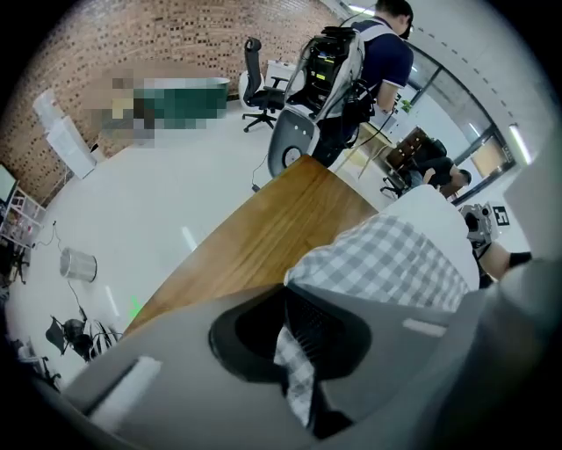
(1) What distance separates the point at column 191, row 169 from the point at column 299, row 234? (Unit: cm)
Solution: 123.6 centimeters
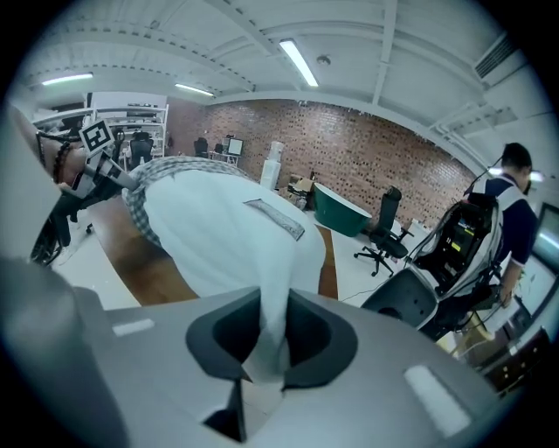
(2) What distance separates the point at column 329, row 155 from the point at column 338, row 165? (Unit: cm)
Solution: 30.3 centimeters
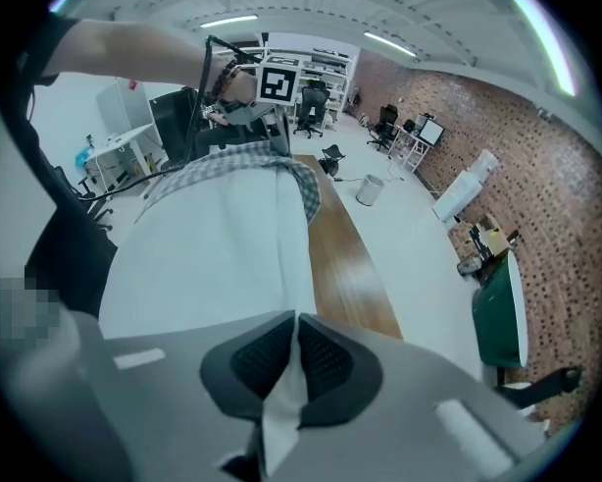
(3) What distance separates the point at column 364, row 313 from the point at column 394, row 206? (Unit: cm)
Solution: 199.7 centimeters
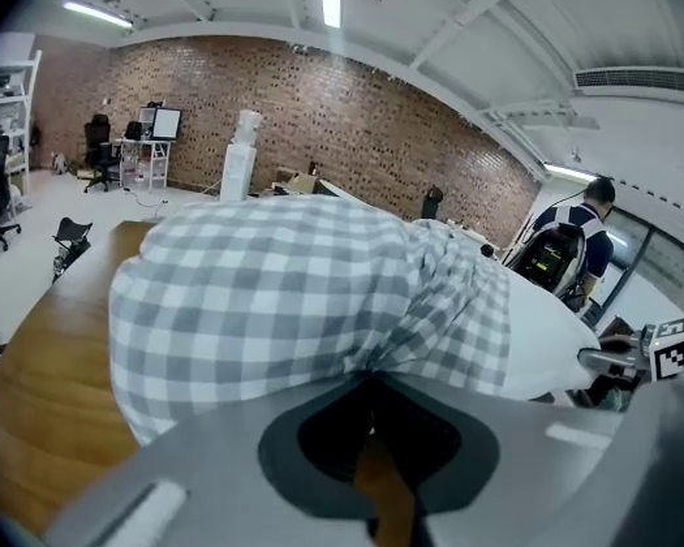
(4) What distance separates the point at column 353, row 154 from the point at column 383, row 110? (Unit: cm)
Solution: 80.0 centimeters
